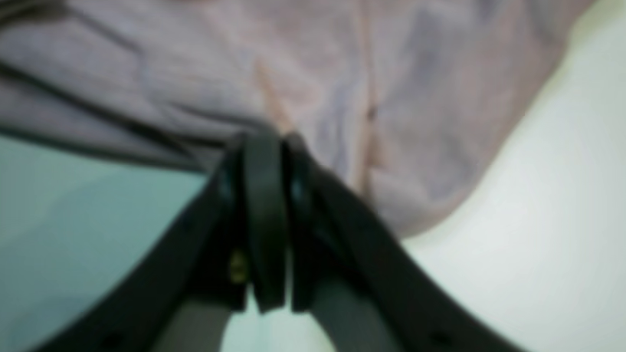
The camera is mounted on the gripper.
**Question:** The spot at [365, 223] vs the spot at [578, 34], which is nearer the lens?
**Answer:** spot at [365, 223]

**Question:** From the camera's point of view, which is nearer: the spot at [34, 220] or the spot at [152, 310]?
**Answer:** spot at [152, 310]

**Question:** Can you measure the spot at [581, 44] to the spot at [34, 220] (centimeters)?
**Answer:** 18.6

**Question:** Looking at this photo, what's the depth of the spot at [577, 271] (centimeters)?
**Answer:** 14.3

**Question:** Kindly provide the distance between the spot at [578, 34] and the spot at [604, 28]. Report lengths in centimeters.
**Answer:** 0.7

**Question:** What's the camera depth reading for the spot at [581, 44] (centimeters)?
**Answer:** 13.4

**Question:** What's the depth of the spot at [604, 28] in this frame (centimeters)?
**Answer:** 13.3

**Question:** Tell me how far it is between the spot at [577, 271] and the spot at [152, 310]. Report lengths in centimeters.
**Answer:** 13.8

